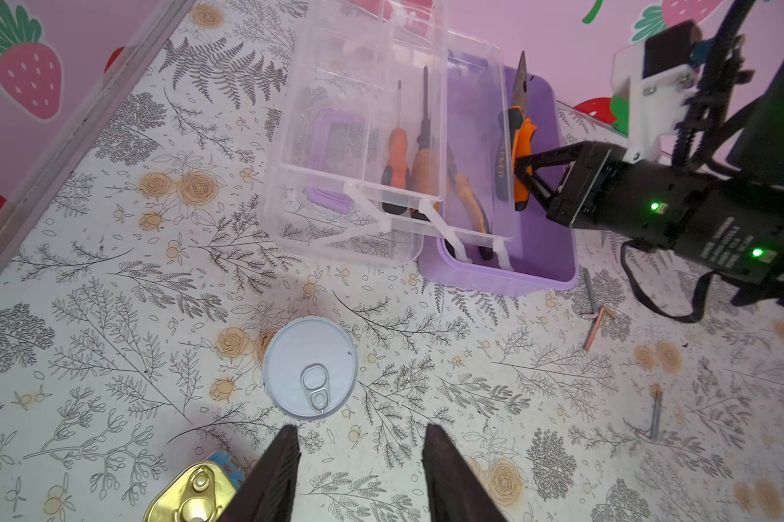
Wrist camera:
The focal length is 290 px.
**Is it the orange-handled pliers at column 520, row 149 or the round tin at column 310, row 366 that is farther from the gripper's fingertips?**
orange-handled pliers

**Using the gold oblong tin at column 192, row 493 as the anchor, which vertical direction in the image is the orange-handled pliers at column 520, row 149? Answer up or down.**
up

**which direction does the gold oblong tin at column 192, row 493 need to go to line up with the gripper, right or left as seen in the picture?**
right

**Camera-relative depth: does the gold oblong tin at column 192, row 493 move closer or farther to get to the orange-handled pliers at column 520, row 149?**
farther

